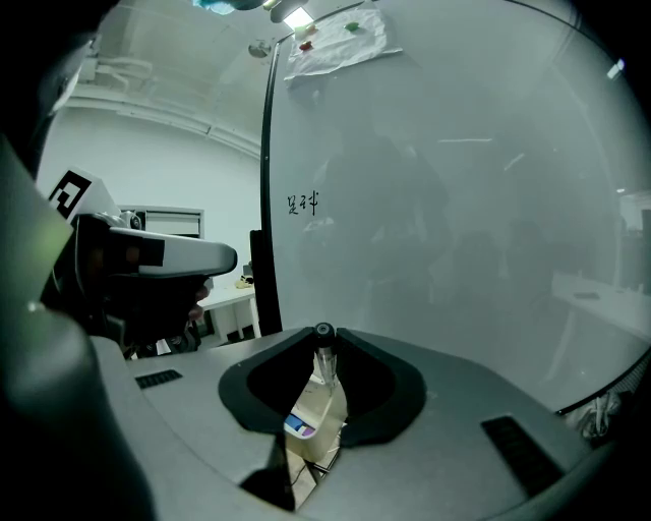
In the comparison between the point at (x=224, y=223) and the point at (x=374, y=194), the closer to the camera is the point at (x=374, y=194).
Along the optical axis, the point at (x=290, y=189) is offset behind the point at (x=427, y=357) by 135 mm.
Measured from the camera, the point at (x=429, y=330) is 130 mm away.
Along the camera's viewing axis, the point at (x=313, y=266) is 187 mm out.
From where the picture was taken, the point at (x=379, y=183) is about 142 mm away.
